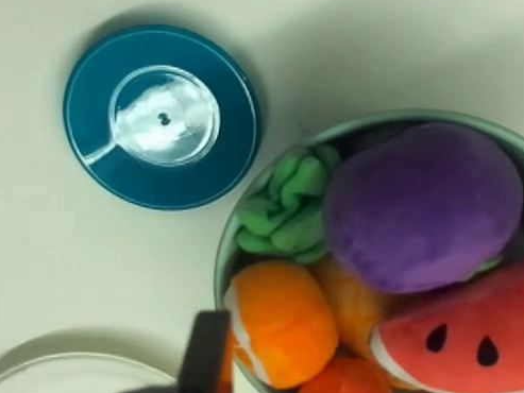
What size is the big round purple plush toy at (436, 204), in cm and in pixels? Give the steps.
Real size ≈ 7.5 cm
Opposite edges: (333, 252), (514, 168)
Apparent size = √((514 − 333)² + (252 − 168)²) = 200 px
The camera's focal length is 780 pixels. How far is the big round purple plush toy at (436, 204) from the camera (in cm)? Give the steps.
Distance = focal length × real size ÷ apparent size = 780 × 7.5 ÷ 200 = 29.2 cm
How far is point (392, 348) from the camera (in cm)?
31.2
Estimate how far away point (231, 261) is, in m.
0.337
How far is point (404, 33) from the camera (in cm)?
37.6
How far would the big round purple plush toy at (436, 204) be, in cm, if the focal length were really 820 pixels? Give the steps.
Distance = focal length × real size ÷ apparent size = 820 × 7.5 ÷ 200 = 30.8 cm
